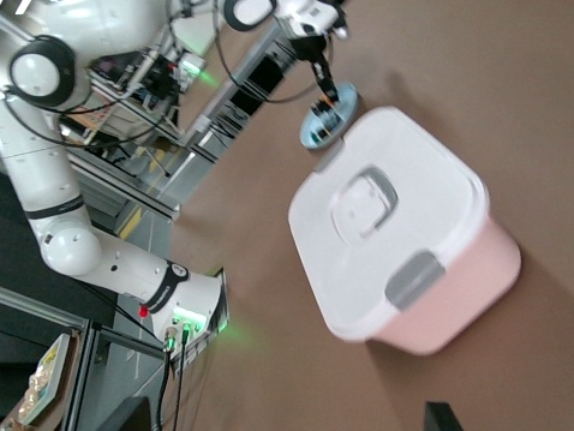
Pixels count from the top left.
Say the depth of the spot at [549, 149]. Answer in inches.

~23.8 inches.

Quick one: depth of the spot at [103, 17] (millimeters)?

~828 millimeters.

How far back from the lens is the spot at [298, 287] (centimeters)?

~89.5 centimeters.

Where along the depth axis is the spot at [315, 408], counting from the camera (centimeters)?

~69.5 centimeters.

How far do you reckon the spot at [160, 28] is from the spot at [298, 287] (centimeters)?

~54.2 centimeters.

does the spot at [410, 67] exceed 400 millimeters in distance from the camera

Yes.

